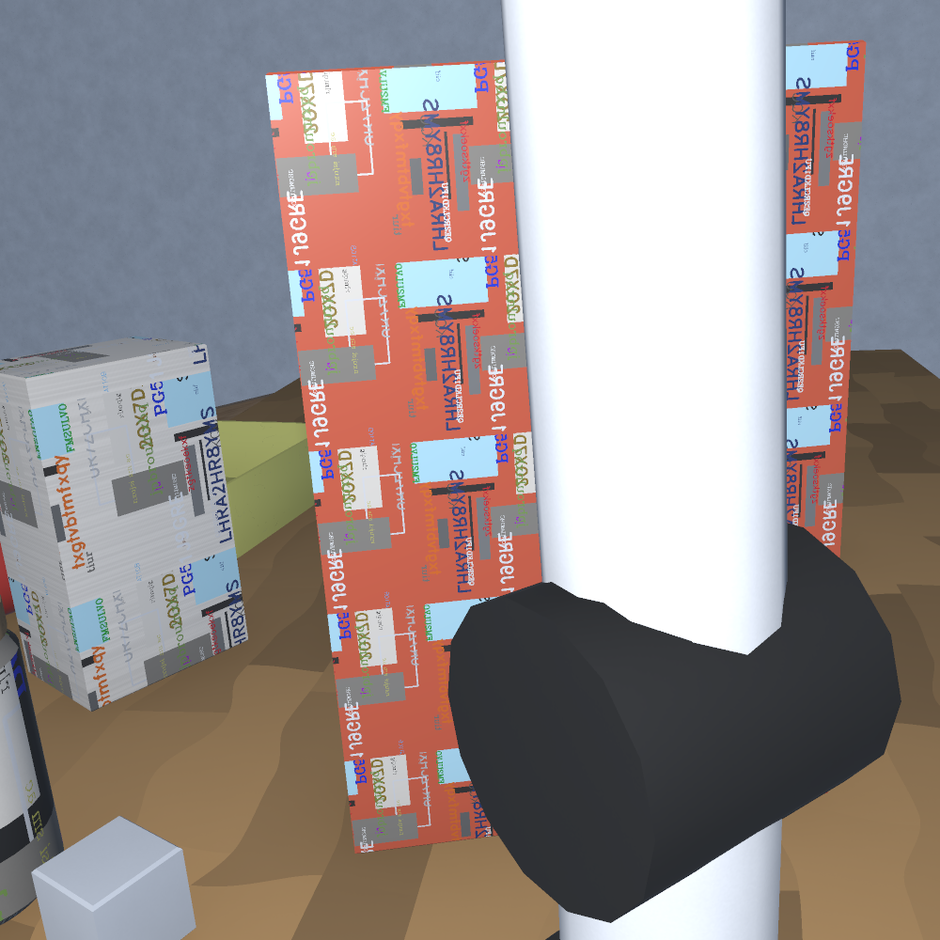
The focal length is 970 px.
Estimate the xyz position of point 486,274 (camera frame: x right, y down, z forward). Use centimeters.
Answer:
(0.5, -6.3, 31.4)

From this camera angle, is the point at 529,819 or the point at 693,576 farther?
the point at 529,819

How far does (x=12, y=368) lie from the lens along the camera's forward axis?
0.465m

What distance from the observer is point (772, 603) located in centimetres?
19.6

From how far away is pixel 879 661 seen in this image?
0.209 meters

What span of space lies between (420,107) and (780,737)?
0.686 feet

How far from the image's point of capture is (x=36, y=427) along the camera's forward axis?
0.443 meters

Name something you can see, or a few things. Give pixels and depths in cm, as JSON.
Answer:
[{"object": "box", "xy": [116, 515], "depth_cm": 47.9}]

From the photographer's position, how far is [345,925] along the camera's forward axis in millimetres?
336

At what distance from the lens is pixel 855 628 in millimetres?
208

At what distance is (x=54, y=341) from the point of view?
360.8 centimetres

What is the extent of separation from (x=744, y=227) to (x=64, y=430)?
36.8cm

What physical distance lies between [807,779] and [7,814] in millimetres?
272

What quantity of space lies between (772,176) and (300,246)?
0.169 meters

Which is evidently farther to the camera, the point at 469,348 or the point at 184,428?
the point at 184,428

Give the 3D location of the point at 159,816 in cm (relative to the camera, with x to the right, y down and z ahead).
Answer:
(-12.8, 14.3, 40.1)

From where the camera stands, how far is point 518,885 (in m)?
0.349

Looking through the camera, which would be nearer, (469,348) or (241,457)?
(469,348)
